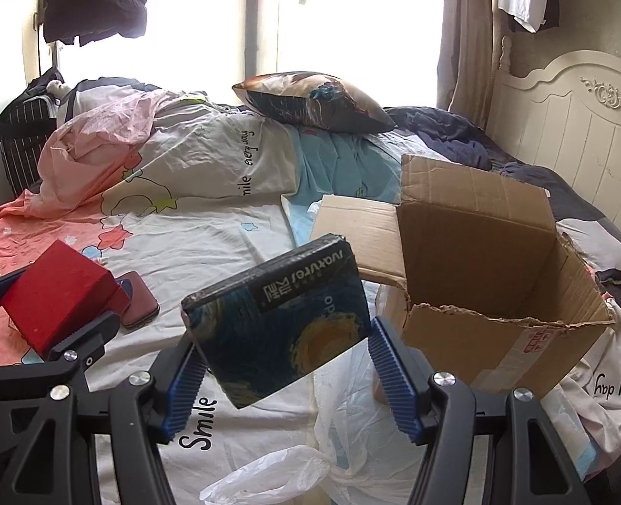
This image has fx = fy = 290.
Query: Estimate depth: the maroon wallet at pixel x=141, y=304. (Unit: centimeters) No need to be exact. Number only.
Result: 35
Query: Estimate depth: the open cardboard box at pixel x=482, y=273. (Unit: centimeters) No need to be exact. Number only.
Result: 34
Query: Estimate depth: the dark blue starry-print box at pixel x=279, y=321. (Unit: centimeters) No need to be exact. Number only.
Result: 9
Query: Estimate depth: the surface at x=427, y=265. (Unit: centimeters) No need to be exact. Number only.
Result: 35
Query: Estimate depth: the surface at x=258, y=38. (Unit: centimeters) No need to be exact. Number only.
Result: 111
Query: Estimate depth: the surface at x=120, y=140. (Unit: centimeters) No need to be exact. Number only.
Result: 54
